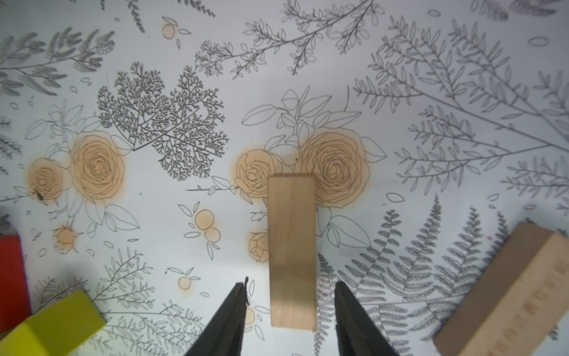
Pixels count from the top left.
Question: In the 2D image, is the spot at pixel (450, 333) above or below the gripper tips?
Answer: In the 2D image, the spot at pixel (450, 333) is below the gripper tips.

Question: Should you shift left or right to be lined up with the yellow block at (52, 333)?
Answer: That's left.

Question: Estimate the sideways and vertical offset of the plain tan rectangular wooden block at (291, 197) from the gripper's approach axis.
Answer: Move the gripper 1 mm right and 36 mm up.

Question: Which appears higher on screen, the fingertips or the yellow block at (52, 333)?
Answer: In the image, the fingertips appear higher than the yellow block at (52, 333).

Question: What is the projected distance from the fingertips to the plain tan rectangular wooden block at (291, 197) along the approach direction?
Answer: Looks like 23 mm.

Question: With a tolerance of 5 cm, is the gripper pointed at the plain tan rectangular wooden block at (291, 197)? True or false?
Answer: true

